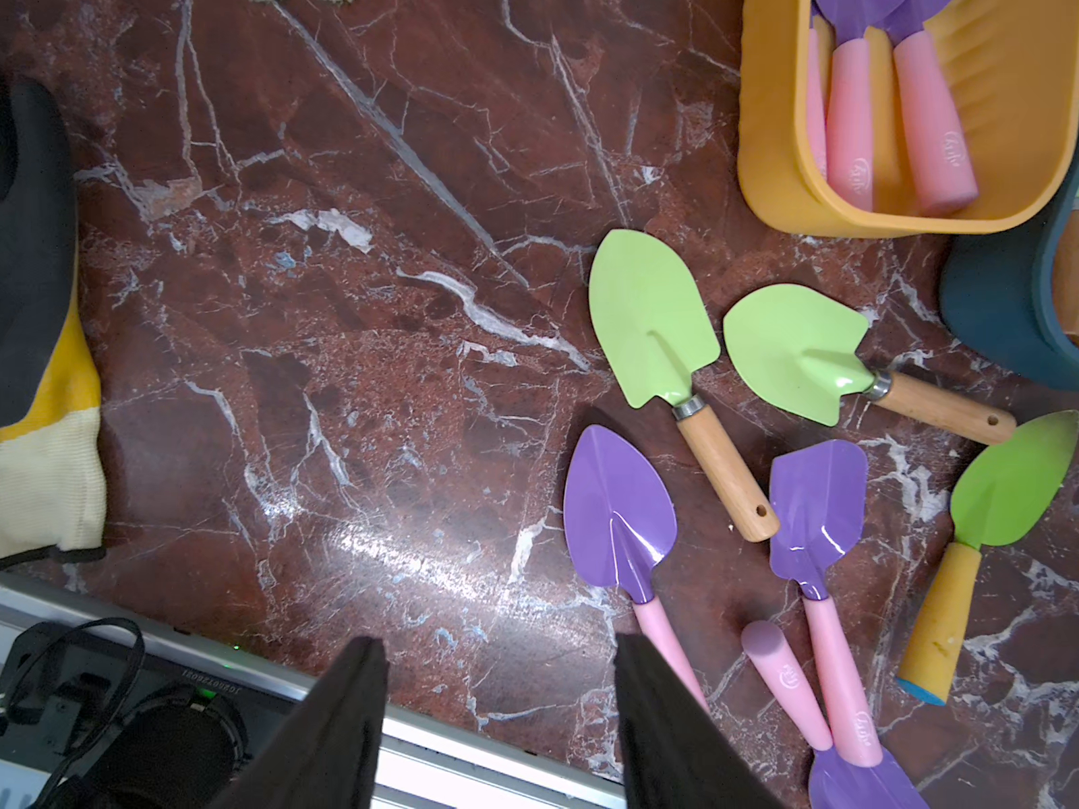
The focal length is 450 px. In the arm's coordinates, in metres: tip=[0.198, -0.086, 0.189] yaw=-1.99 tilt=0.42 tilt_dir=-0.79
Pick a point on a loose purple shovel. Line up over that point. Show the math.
Loose purple shovel: at (617, 511)
Spot straight below the gripper: (449, 467)
Gap right in the picture ≈ 0.102 m
Gap up in the picture ≈ -0.028 m
Picture right, in the arm's axes = (cos(yaw), sin(yaw)) = (cos(-1.99), sin(-1.99)) = (-0.407, -0.913)
Picture up, in the arm's axes = (-sin(yaw), cos(yaw)) = (0.913, -0.407)
Move = gap right × picture right + gap up × picture up = 0.102 × (-0.407, -0.913) + (-0.028) × (0.913, -0.407) = (-0.067, -0.082) m
Goal = tip + move = (0.198, -0.086) + (-0.067, -0.082) = (0.131, -0.168) m
Length of the move = √((-0.067)² + (-0.082)²) = 0.106 m
Lined up to begin with (within 0.02 m)? 0.106 ≥ 0.02, so no
